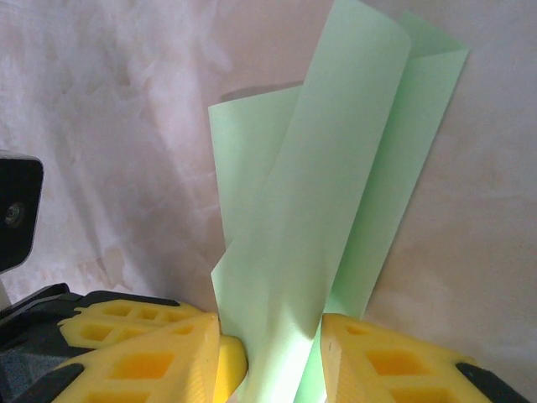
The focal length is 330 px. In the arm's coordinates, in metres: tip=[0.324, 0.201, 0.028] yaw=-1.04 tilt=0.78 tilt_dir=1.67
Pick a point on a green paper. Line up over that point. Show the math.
Green paper: at (273, 276)
Going straight down, the gripper lands at: (284, 321)
Gap right in the image: about -0.005 m
Gap up in the image: about 0.012 m
Image right, in the arm's axes = (cos(yaw), sin(yaw)) = (cos(-1.04), sin(-1.04)) = (0.506, -0.862)
Image up, in the arm's axes = (-sin(yaw), cos(yaw)) = (0.862, 0.506)
Move = gap right * image right + gap up * image up = -0.005 * (0.506, -0.862) + 0.012 * (0.862, 0.506) = (0.008, 0.010) m
Goal = tip + move = (0.324, 0.201) + (0.008, 0.010) = (0.332, 0.211) m
Distance to move = sqrt(0.008^2 + 0.010^2) = 0.013 m
Lined up to begin with (within 0.02 m)? 0.013 < 0.02, so yes
